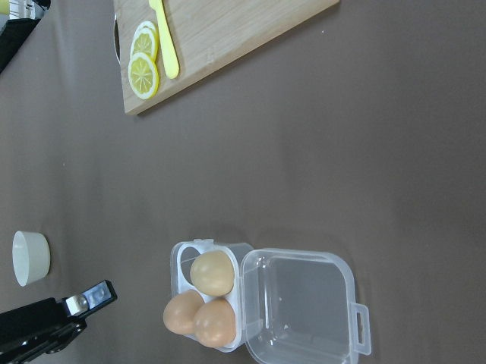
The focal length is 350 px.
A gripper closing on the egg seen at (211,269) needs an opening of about 4 cm.
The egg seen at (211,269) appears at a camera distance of 32 cm.
